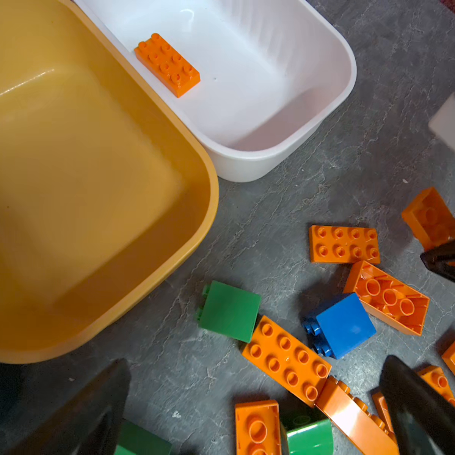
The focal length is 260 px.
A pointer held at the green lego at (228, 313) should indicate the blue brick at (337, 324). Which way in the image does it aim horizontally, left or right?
right

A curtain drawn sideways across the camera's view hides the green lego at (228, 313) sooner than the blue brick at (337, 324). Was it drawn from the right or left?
left

